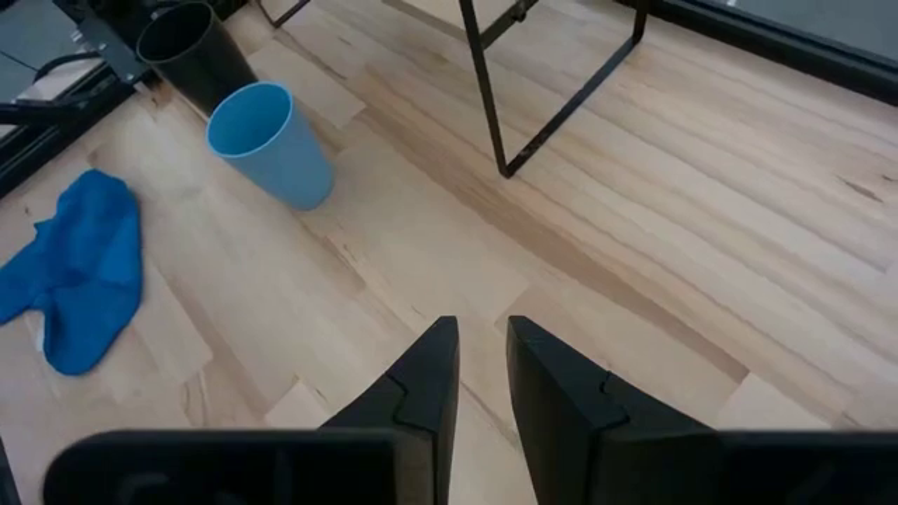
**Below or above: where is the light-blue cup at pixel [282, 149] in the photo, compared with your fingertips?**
Above

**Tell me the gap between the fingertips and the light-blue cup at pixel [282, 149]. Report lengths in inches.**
Approximately 12.5 inches

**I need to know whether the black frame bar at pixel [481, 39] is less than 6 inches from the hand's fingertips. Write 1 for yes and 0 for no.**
0

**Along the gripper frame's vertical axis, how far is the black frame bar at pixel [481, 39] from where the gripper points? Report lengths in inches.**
Up by 3.2 inches

